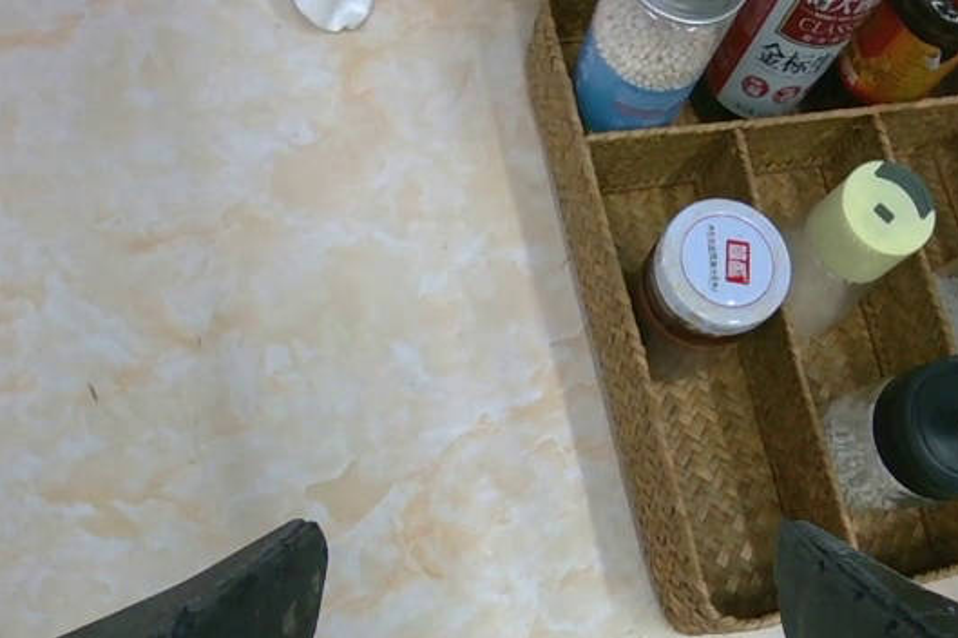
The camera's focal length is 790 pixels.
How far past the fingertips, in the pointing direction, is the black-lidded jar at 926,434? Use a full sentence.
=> Moving straight along its axis, the tool tip reaches the level of the black-lidded jar at 926,434 after 132 millimeters.
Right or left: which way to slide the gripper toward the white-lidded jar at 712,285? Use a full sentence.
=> To bring the tool in line with the white-lidded jar at 712,285, nudge it right.
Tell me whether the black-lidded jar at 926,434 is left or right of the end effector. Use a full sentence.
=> From the hand's current position, the black-lidded jar at 926,434 is to the right.
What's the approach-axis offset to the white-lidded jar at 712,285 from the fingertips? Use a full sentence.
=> Looking down the gripper's axis, the fingertips are behind the white-lidded jar at 712,285 by 192 millimeters.
